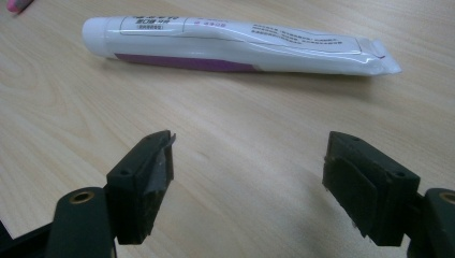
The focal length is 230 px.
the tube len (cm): 20.3
